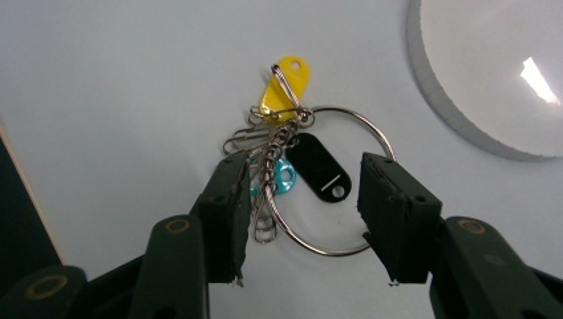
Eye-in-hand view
Relative to the spot at pixel [89, 230], the spot at pixel [422, 144] is further back by 1.3 in.
The spot at pixel [441, 172] lies at roughly 7.4 in from the camera.
The spot at pixel [251, 33] has a depth from the camera of 7.3 in.
As the crow flies, the spot at pixel [251, 33] to the spot at pixel [533, 73] is 7.6 in.
The distance between the lens and the spot at pixel [280, 79] is 6.8 in.
Along the camera's viewing axis, the spot at pixel [486, 142] is 7.4 in out.
Looking through the camera, the spot at pixel [533, 73] is about 7.7 in away.
In the real scene, the spot at pixel [89, 230] and the spot at pixel [441, 172] are separated by 8.4 in, point to point.
